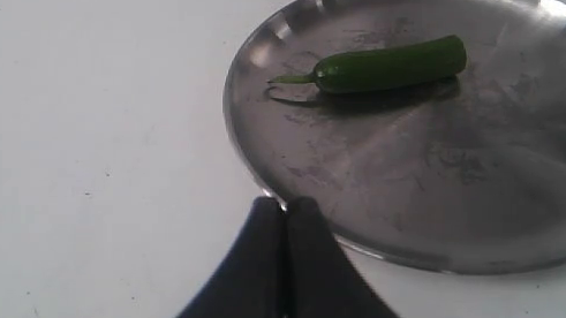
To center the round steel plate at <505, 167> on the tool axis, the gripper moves 12.3 centimetres right and 7.8 centimetres down.
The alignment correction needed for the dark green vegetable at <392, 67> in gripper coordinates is 7.1 centimetres right and 4.2 centimetres down.
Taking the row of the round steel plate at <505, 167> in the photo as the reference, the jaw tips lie below it.
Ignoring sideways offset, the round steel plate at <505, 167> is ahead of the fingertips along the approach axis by 17.6 centimetres.
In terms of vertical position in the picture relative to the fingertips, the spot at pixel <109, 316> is further down.
